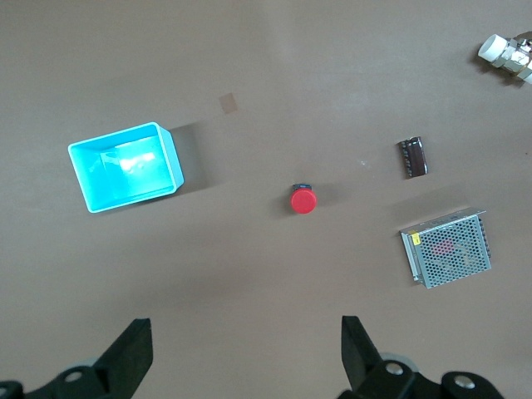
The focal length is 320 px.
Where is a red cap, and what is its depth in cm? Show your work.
Position in the image: (303, 201)
Edge pixels: (291, 200), (317, 200)
Size in pixels = 317 - 291 = 26 px
True size ≈ 3.8 cm
Depth = focal length × true size / size in pixels = 320 × 3.8 / 26 = 46.8 cm
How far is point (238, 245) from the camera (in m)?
0.571
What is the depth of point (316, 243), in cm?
56.5
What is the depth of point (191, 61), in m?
0.525
